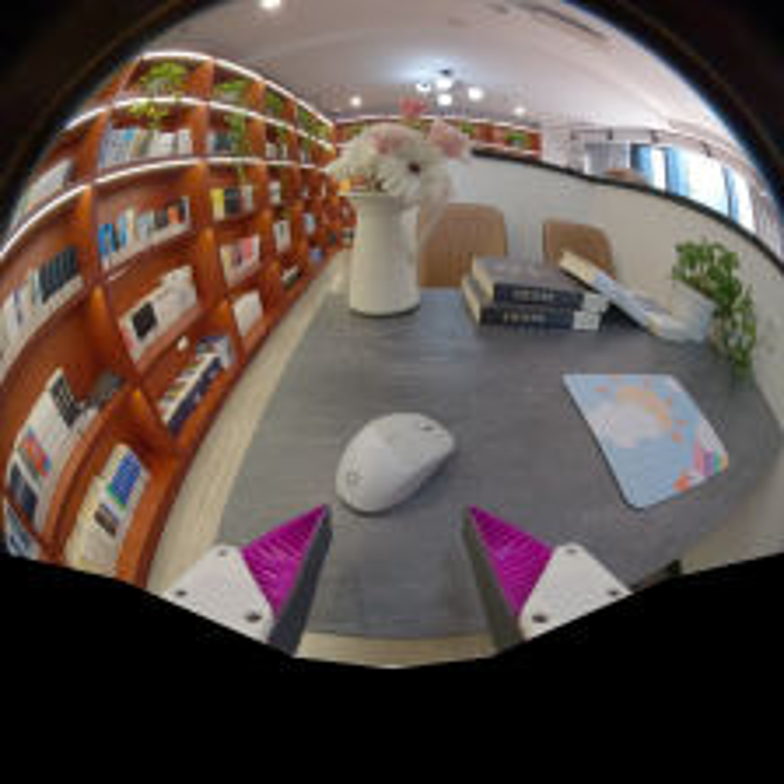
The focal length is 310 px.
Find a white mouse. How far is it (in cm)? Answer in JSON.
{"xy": [393, 456], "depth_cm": 22.4}
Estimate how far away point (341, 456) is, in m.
0.275
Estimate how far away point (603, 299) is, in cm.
44.3
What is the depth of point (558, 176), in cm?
108.5
